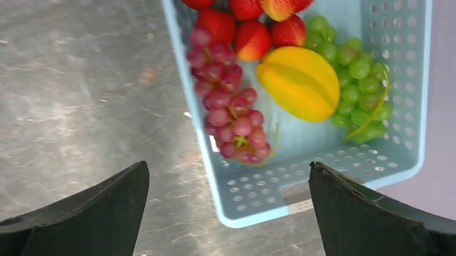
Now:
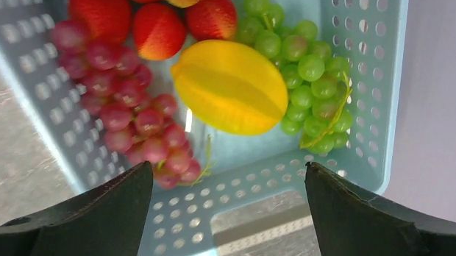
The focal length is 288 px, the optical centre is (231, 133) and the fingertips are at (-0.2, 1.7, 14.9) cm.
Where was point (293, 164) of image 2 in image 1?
[341, 153]
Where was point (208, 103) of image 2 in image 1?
[285, 90]
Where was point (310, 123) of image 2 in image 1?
[357, 115]
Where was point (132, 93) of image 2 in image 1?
[232, 82]
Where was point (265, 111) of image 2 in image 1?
[325, 99]
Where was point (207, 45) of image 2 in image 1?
[286, 49]
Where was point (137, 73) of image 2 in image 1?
[235, 69]
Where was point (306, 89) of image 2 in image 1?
[354, 87]
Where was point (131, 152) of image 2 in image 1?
[224, 128]
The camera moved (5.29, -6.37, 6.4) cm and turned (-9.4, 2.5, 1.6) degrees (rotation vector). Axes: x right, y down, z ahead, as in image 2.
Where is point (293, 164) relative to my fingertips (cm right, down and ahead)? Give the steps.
Match in image 1: (341, 153)
Lens distortion: small
Corrected for the turn = (341, 153) rotated by (9.4, -2.5, -1.6) degrees = (327, 103)
Disparity in y = 103 − 164 = -61 px
Pixels from centre = 103 − 133 = -30 px
Depth = (focal length × move down − pixels from centre × move ahead) / disparity = (288 × (-6.37) − (-30) × 6.4) / (-61) = (-1834.56 − (-192)) / (-61) = -1642.56 / (-61) = 26.9 cm
Right of the camera = (x − centre x) × depth / focal length = (293 − 231) × 26.9 / 288 = 5.8 cm
Down from the camera = (y − centre y) × depth / focal length = (164 − 133) × 26.9 / 288 = 2.9 cm
From the fingertips = (right, down, depth) − fingertips = (5.8, 2.9, 26.9) − (-0.2, 1.7, 14.9) = (6.0, 1.2, 12.0) cm
Between the fingers? no
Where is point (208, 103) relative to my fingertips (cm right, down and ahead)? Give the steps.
Match in image 1: (285, 90)
Lens distortion: small
Corrected for the turn = (285, 90) rotated by (9.4, -2.5, -1.6) degrees = (272, 39)
Disparity in x = 272 − 208 = 64 px
Pixels from centre = 272 − 231 = 41 px
Depth = (focal length × move right − pixels from centre × move ahead) / disparity = (288 × 5.29 − 41 × 6.4) / 64 = (1523.52 − 262.4) / 64 = 1261.12 / 64 = 19.7 cm
Right of the camera = (x − centre x) × depth / focal length = (208 − 231) × 19.7 / 288 = -1.6 cm
Down from the camera = (y − centre y) × depth / focal length = (103 − 133) × 19.7 / 288 = -2.1 cm
From the fingertips = (right, down, depth) − fingertips = (-1.6, -2.1, 19.7) − (-0.2, 1.7, 14.9) = (-1.4, -3.8, 4.8) cm
Between the fingers? no
